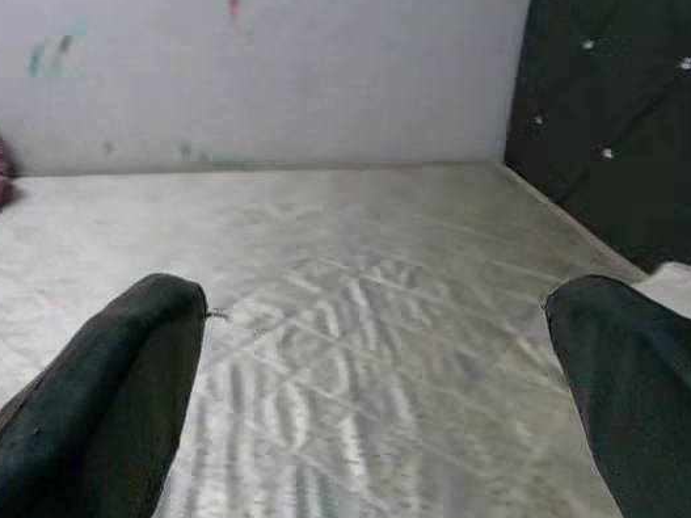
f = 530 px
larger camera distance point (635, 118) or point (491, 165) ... point (491, 165)
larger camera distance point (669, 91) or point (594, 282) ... point (669, 91)
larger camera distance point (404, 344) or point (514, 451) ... point (404, 344)
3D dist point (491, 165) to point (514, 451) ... 90.5 centimetres
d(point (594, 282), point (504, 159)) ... 136.7 centimetres
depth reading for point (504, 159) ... 138.4 centimetres
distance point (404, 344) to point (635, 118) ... 58.0 centimetres
